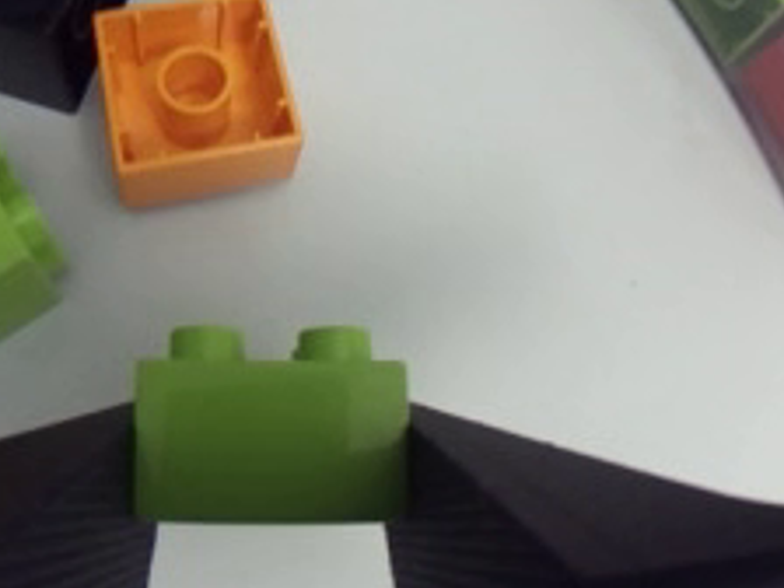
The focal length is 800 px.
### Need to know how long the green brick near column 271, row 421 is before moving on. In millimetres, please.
About 30 millimetres.

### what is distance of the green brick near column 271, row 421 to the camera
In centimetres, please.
About 8.4 centimetres.

